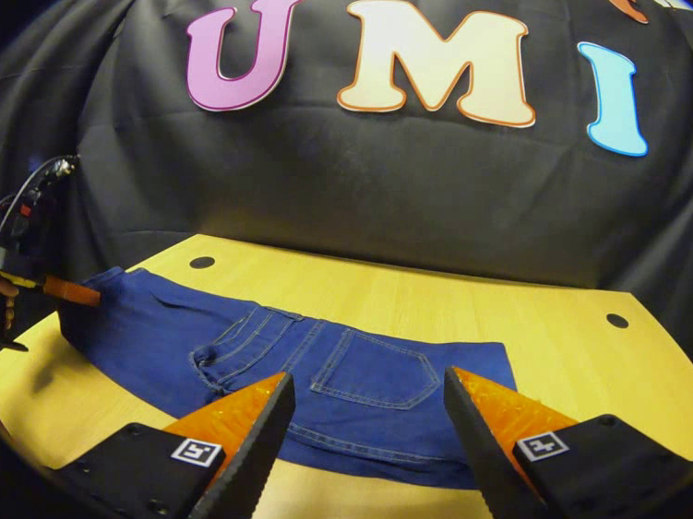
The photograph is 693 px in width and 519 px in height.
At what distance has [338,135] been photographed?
0.568 metres

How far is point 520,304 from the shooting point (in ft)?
1.730

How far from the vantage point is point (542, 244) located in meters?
0.562

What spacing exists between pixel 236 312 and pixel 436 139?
20.51 inches

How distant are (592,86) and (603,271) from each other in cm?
51.5

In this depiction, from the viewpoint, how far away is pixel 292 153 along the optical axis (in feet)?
2.008

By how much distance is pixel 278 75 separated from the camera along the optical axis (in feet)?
1.664

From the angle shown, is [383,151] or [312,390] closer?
[312,390]

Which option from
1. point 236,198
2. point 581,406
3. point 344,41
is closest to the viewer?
point 581,406

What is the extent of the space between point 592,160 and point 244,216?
2.803 feet

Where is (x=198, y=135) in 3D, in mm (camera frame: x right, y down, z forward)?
(-393, -359, 634)

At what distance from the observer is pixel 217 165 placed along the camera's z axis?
2.192ft

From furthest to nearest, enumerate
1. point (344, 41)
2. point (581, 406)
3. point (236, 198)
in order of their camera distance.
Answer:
point (236, 198) → point (344, 41) → point (581, 406)

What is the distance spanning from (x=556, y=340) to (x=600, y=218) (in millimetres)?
352

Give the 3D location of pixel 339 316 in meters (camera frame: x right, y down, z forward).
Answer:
(-0.014, 0.114, 0.511)

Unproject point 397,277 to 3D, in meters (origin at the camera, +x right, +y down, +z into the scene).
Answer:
(0.114, 0.045, 0.656)

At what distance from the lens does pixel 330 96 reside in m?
0.524

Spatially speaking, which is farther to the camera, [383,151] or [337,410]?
[383,151]

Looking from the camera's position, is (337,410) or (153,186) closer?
(337,410)

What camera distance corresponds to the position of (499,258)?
2.007 ft

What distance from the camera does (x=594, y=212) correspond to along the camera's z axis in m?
0.480

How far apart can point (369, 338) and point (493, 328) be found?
230mm

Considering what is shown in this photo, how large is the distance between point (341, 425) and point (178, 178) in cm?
79.9
